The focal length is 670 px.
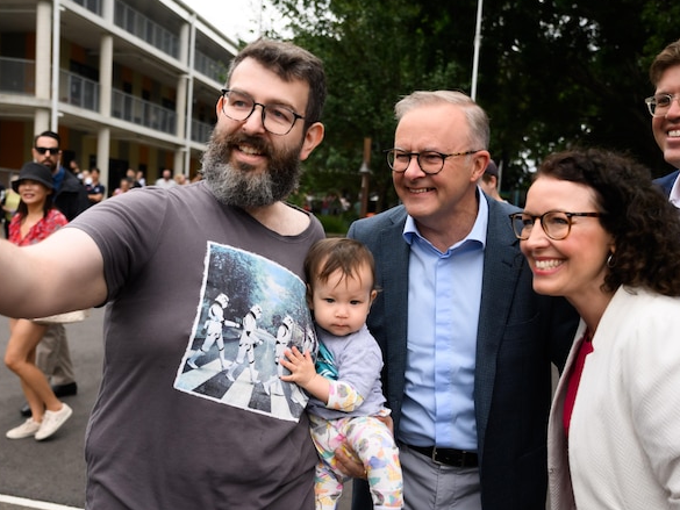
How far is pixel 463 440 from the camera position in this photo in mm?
2377

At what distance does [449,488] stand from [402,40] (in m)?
18.2

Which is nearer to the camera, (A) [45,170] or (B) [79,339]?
(A) [45,170]

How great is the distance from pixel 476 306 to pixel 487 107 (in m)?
17.2

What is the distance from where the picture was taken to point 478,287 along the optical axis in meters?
2.46

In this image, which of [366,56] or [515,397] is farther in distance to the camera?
[366,56]

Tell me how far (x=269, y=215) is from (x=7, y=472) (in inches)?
137

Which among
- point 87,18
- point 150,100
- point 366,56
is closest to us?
point 366,56

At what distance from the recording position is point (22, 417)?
5.52 m

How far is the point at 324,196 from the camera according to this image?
24.6 meters

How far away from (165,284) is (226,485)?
1.83 ft

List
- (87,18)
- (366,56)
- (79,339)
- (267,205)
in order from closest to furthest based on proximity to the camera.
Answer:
(267,205) → (79,339) → (366,56) → (87,18)

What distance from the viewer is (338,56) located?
65.9ft

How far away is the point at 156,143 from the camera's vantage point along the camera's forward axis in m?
35.7

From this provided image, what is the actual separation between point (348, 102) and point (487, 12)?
5.14 metres

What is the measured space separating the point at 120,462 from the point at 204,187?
82 cm

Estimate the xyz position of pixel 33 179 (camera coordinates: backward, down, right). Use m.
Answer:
(-5.19, -0.58, -2.37)

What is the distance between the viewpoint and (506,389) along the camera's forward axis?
2313 mm

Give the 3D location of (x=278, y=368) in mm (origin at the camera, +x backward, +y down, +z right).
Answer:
(-1943, 333, -180)

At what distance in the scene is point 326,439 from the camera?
2.14 meters

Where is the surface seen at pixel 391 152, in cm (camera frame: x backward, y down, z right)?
(-260, -39, 20)

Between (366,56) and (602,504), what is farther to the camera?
(366,56)

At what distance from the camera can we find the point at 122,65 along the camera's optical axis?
3344 centimetres
